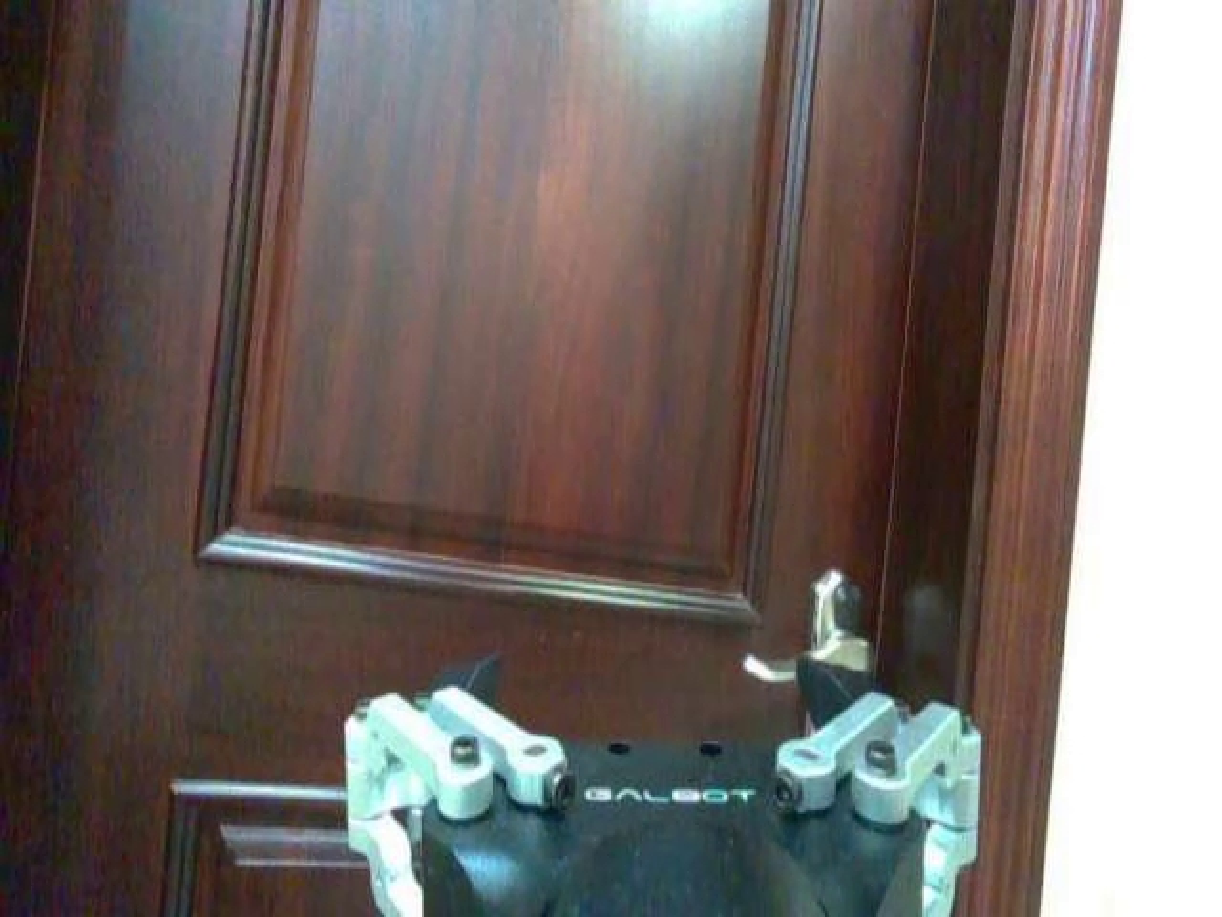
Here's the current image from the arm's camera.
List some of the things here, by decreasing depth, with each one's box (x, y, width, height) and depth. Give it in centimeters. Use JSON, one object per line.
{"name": "silver door handle", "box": [743, 569, 131, 115], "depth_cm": 55.1}
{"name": "brown wooden door", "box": [6, 0, 926, 913], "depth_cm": 47.5}

